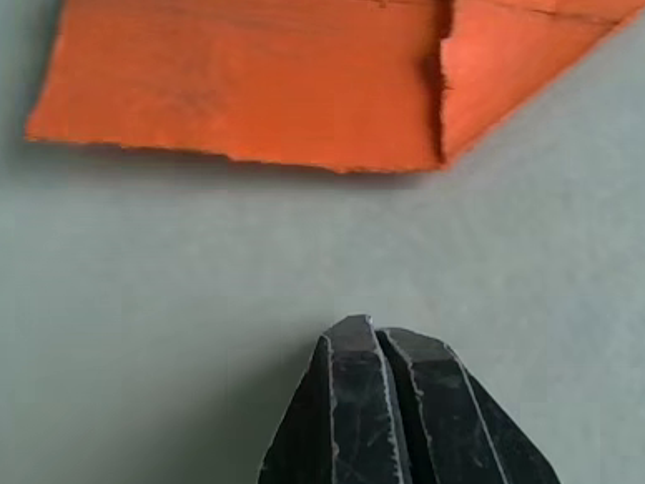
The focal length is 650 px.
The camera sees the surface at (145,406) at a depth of 0.104 m.
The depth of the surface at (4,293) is 0.115 m.
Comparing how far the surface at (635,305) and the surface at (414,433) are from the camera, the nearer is the surface at (414,433).
